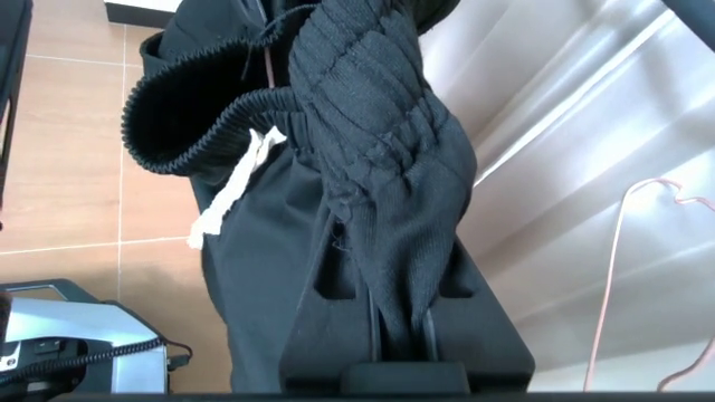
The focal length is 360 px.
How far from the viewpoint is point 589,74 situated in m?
0.62

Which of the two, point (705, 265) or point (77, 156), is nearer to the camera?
point (705, 265)

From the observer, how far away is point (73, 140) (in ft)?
4.06

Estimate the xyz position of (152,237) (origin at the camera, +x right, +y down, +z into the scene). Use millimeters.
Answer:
(-675, 117, 1195)

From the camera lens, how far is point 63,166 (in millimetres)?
1185

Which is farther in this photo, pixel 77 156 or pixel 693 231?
pixel 77 156

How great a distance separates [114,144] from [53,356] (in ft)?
2.36

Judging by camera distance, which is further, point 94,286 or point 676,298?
point 94,286

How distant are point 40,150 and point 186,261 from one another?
0.61m

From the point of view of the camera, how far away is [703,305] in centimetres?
49.0

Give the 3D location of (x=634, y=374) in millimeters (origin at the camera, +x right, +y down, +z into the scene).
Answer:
(433, 267, 550)

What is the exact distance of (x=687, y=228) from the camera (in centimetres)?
51.0

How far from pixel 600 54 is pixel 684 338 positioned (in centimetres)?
45.5

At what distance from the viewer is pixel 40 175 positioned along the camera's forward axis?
45.11 inches

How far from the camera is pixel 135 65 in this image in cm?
147.3

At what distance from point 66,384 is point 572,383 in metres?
1.15

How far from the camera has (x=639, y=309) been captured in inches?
22.41

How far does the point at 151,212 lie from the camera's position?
48.44 inches

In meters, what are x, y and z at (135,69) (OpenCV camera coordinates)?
(-0.900, -0.545, 1.464)

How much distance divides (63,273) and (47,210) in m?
0.22

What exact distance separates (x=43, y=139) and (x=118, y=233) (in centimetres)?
43.6
